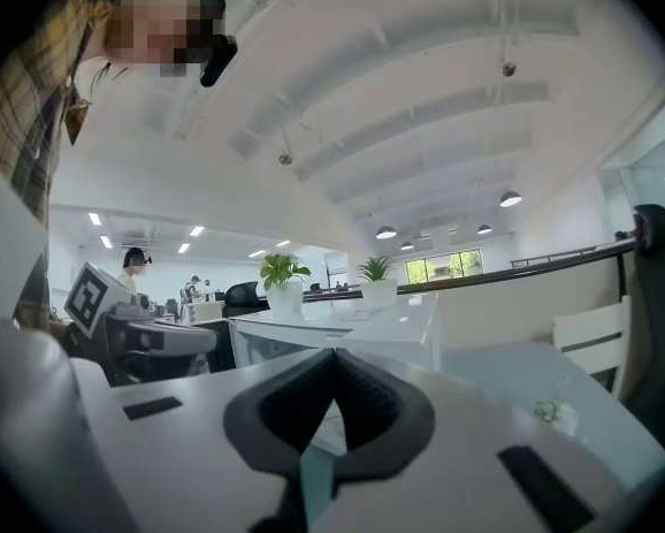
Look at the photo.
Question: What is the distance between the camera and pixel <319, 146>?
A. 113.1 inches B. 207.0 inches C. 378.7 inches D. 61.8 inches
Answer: A.

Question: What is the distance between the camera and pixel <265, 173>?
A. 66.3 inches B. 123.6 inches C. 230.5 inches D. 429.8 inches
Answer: B.

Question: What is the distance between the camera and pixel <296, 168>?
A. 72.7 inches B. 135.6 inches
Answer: B.

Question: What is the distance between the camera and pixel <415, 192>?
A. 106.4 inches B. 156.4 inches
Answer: B.

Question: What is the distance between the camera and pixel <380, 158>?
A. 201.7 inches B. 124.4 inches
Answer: B.

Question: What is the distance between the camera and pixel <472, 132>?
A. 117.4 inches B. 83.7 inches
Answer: B.

